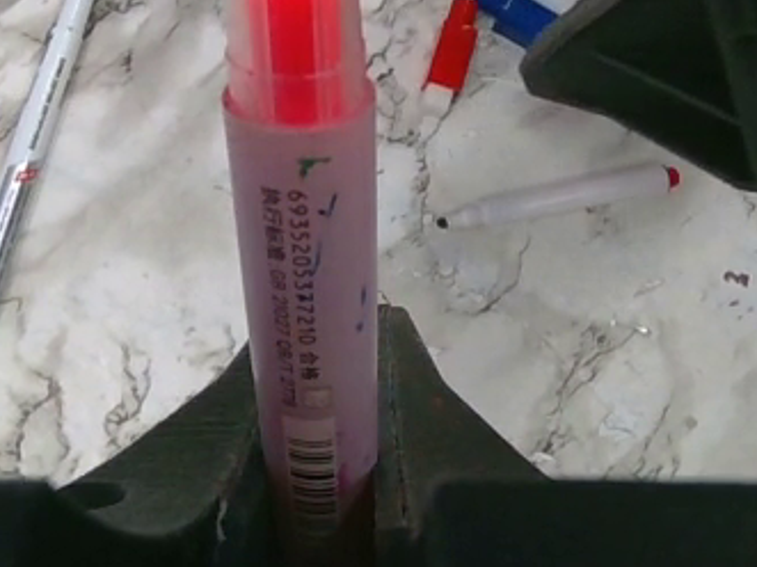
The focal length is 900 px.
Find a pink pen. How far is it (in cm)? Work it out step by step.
Location: (298, 97)
Edges: (235, 188), (375, 186)
Span in the image = √((375 - 235)² + (188 - 186)²) = 140 px
Real span ≈ 1.0 cm
Depth = focal length × real span / span in the image = 900 × 1.0 / 140 = 6.4 cm
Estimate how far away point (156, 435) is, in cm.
9.2
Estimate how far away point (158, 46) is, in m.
0.295
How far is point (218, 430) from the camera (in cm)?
9.2
